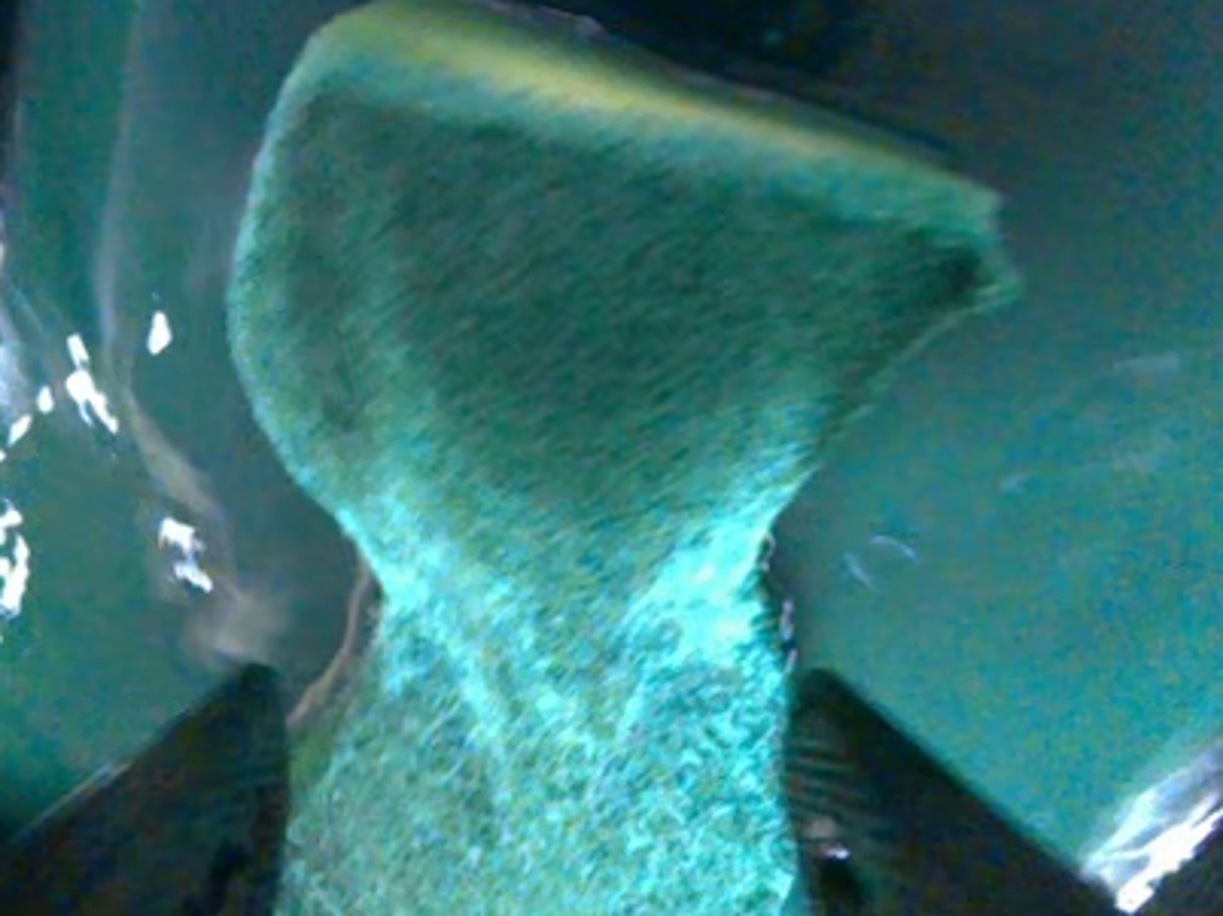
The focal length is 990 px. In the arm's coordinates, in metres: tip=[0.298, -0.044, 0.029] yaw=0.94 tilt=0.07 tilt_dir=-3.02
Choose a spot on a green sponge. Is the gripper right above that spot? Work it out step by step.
Green sponge: pixel (600, 266)
Spot straight below the gripper: (530, 688)
Error right in the picture ≈ 0.006 m
Error up in the picture ≈ 0.044 m
Picture right, in the arm's axes = (cos(yaw), sin(yaw)) = (cos(0.94), sin(0.94)) = (0.590, 0.808)
Picture up, in the arm's axes = (-sin(yaw), cos(yaw)) = (-0.808, 0.590)
Move = error right · picture right + error up · picture up = 0.006 · (0.590, 0.808) + 0.044 · (-0.808, 0.590) = (-0.032, 0.031) m
Target = tip + move = (0.298, -0.044) + (-0.032, 0.031) = (0.266, -0.013) m
Length of the move = √((-0.032)² + 0.031²) = 0.045 m
Lined up (within 0.02 m)? 0.045 ≥ 0.02, so no
